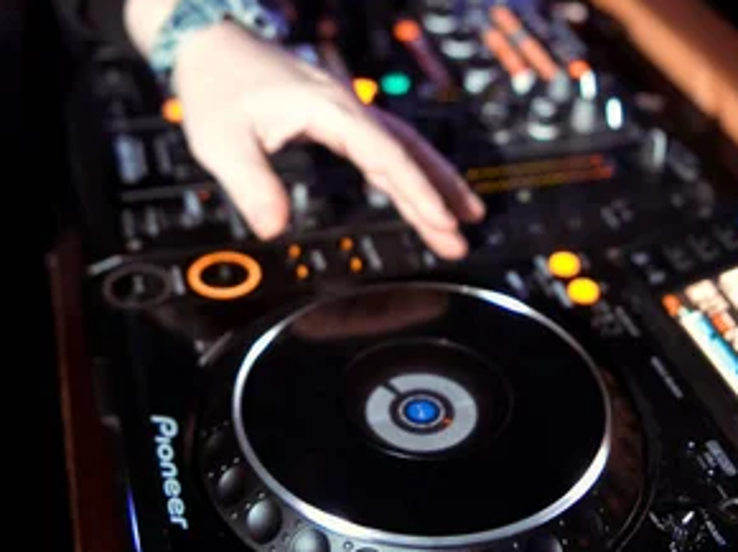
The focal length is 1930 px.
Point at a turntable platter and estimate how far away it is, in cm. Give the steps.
Location: (423, 446)
Edges: (209, 431), (637, 461)
Span in pixels = √((637 - 209)² + (461 - 431)²) = 429 px
True span ≈ 19.8 cm
Depth = focal length × true span / span in pixels = 1930 × 19.8 / 429 = 89.1 cm
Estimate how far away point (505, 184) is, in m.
1.105
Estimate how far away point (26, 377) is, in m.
1.230
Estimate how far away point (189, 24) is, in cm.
111.2
